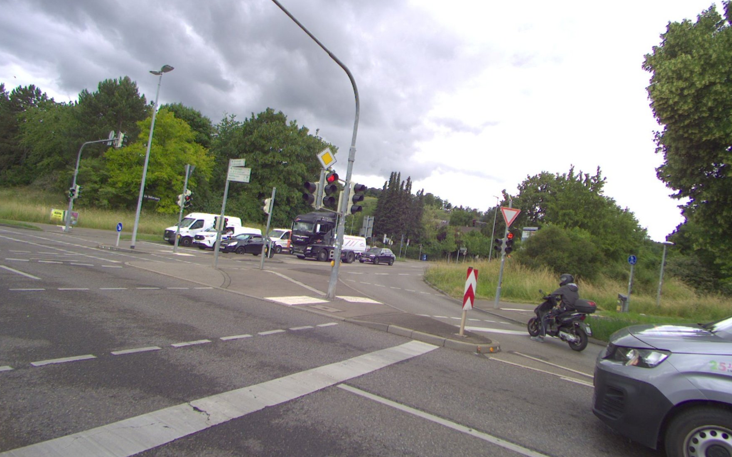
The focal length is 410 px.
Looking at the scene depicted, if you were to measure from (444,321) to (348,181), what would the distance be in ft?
14.6

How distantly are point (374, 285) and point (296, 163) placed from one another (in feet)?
136

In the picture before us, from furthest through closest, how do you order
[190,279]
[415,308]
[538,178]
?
[538,178] → [415,308] → [190,279]

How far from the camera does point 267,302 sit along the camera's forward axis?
924 cm

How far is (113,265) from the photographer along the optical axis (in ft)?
40.6

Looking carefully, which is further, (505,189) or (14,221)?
(505,189)

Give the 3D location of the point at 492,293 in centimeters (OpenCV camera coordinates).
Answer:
(635, 315, 2031)

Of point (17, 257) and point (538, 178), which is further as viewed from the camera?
point (538, 178)

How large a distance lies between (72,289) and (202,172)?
4320 cm

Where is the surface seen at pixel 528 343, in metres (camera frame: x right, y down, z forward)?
(3.58, 2.42, 8.84)

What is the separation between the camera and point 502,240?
4575 centimetres

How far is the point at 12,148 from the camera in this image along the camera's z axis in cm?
5307

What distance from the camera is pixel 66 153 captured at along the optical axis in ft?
153

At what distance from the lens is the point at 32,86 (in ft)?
185

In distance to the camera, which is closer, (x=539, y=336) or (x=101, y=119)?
(x=539, y=336)

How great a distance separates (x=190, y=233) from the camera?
30.5m

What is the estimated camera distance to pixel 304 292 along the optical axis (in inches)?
452

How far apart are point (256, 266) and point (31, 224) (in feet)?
70.0

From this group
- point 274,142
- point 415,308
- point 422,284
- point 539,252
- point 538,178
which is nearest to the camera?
point 415,308

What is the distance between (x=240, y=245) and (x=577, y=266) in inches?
819

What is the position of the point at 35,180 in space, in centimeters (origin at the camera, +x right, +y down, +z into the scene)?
(-4202, -581, 5336)

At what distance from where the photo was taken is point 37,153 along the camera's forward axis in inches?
1903

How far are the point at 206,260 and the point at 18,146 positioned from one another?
5444 centimetres
